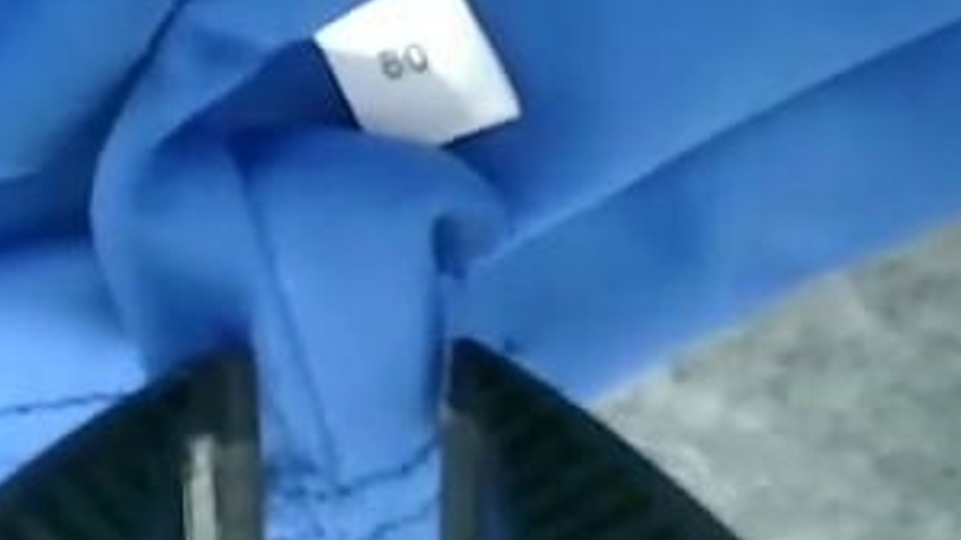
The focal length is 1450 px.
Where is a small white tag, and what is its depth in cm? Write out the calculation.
Position in the image: (409, 56)
Opposite edges: (348, 104), (486, 35)
Size in the image = √((486 − 348)² + (104 − 35)²) = 154 px
Actual size ≈ 1.4 cm
Distance from the camera = focal length × actual size ÷ size in the image = 1450 × 1.4 ÷ 154 = 13.2 cm
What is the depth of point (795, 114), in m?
0.132
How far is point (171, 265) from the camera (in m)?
0.130
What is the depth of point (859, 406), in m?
0.161
